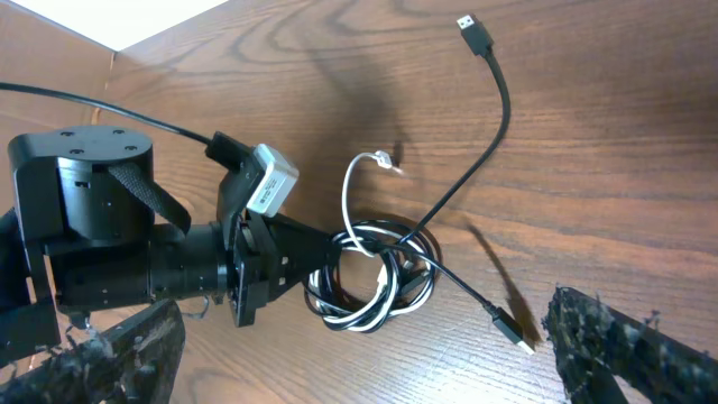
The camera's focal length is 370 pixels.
<question>Checking: how far is the point at (392, 144) from my camera right now?</question>
<answer>Depth: 13.7 inches.</answer>
<question>Checking: how far is the point at (89, 187) from my camera right now?</question>
<answer>Depth: 8.1 inches.</answer>
<question>Checking: how far is the point at (532, 129) from my camera right now?</question>
<answer>Depth: 10.8 inches.</answer>
<question>Checking: how far is the point at (436, 176) from my camera right now?</question>
<answer>Depth: 12.3 inches.</answer>
<question>Checking: how far is the point at (160, 47) from my camera right now?</question>
<answer>Depth: 28.1 inches.</answer>
